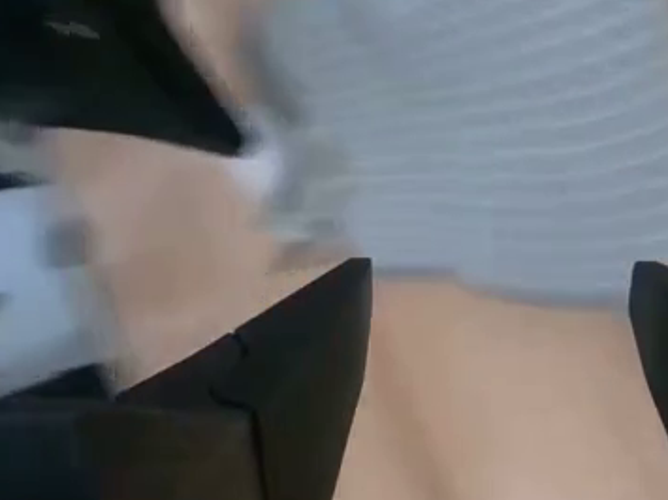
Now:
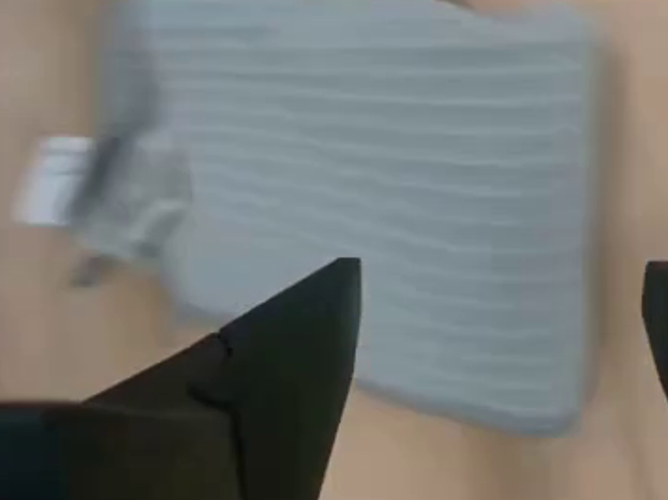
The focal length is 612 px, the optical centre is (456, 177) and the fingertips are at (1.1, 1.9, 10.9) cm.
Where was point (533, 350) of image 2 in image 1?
[665, 224]
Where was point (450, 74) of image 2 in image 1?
out of view
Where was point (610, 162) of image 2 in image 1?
out of view
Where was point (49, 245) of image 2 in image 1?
[250, 239]
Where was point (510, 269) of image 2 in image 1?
[625, 155]
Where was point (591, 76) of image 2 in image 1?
out of view
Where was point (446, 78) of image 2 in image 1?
[525, 0]
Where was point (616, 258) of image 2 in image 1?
out of view
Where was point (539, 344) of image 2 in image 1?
out of view
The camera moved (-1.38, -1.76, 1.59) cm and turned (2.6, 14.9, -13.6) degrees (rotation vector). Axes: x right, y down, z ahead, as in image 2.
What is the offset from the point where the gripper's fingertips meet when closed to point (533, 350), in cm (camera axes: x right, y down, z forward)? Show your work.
Same point in image 1: (665, 224)
Lens distortion: small
Corrected for the turn = (665, 224) rotated by (-2.6, -14.9, 13.6) degrees = (481, 276)
Disparity in y = 276 − 350 = -74 px
Pixels from centre = 276 − 177 = 99 px
Depth = (focal length × move down − pixels from centre × move ahead) / disparity = (612 × (-1.76) − 99 × 1.59) / (-74) = (-1077.12 − 157.41) / (-74) = -1234.53 / (-74) = 16.7 cm
Right of the camera = (x − centre x) × depth / focal length = (533 − 456) × 16.7 / 612 = 2.1 cm
Down from the camera = (y − centre y) × depth / focal length = (350 − 177) × 16.7 / 612 = 4.7 cm
From the fingertips = (right, down, depth) − fingertips = (2.1, 4.7, 16.7) − (1.1, 1.9, 10.9) = (1.0, 2.8, 5.8) cm
If I closed now, would that point be between the fingertips? no
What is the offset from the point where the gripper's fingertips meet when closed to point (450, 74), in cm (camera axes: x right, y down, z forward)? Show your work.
Same point in image 1: out of view, so can't triangulate
Depth by eye ≈ 18.4 cm
Right of the camera = (x − centre x) × depth / focal length = (450 − 456) × 18.4 / 612 = -0.2 cm
Down from the camera = (y − centre y) × depth / focal length = (74 − 177) × 18.4 / 612 = -3.1 cm
From the fingertips = (right, down, depth) − fingertips = (-0.2, -3.1, 18.4) − (1.1, 1.9, 10.9) = (-1.3, -5.0, 7.5) cm
If I closed now, would that point be between the fingertips? no
